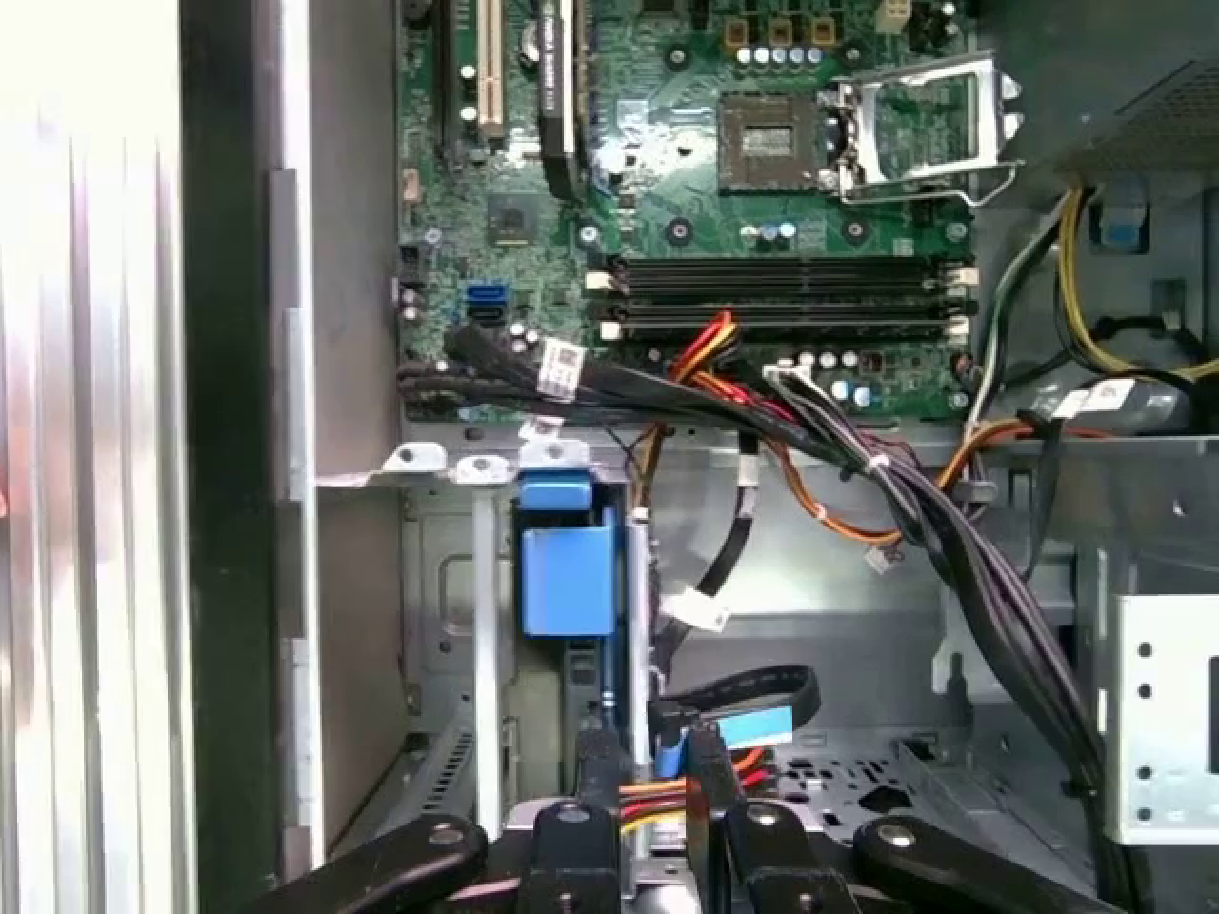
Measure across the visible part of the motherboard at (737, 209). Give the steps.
True size ≈ 24.1 cm
Edges: (400, 209), (970, 209)
Size in the image = 970 - 400 = 570 px
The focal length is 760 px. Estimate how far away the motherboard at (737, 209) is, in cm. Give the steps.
Distance = focal length * true size / size in the image = 760 * 24.1 / 570 = 32.1 cm
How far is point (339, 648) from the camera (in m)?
0.25
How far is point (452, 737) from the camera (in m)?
0.33
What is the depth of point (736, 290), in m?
0.31
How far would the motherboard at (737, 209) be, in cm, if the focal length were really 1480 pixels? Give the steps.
Distance = focal length * true size / size in the image = 1480 * 24.1 / 570 = 62.6 cm
